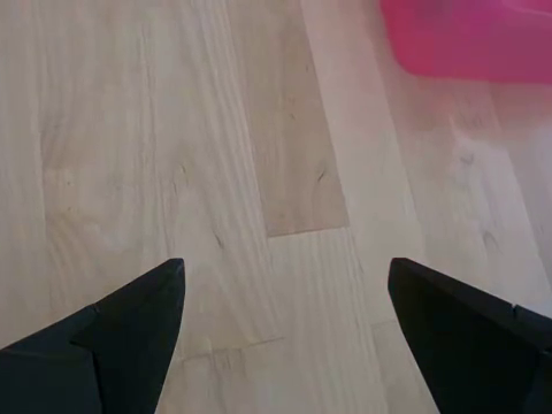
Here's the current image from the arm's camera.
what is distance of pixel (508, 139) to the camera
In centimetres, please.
It's about 25.9 cm away.

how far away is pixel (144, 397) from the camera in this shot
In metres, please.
Close to 0.076 m.

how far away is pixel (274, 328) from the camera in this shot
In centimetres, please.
16.1 cm or so.

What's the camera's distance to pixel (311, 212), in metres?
Depth: 0.183 m.

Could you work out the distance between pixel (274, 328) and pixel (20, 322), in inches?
My estimate is 3.8 in.

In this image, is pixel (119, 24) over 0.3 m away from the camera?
No.

